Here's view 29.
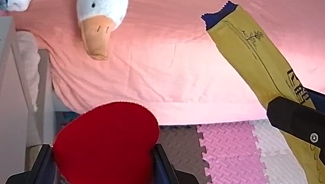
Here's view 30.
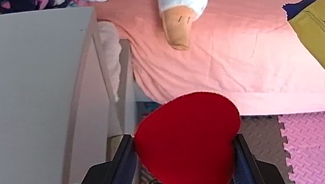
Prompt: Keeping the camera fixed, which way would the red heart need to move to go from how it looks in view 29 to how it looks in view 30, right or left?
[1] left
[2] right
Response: 2

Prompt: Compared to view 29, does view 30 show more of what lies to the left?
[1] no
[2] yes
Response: 2

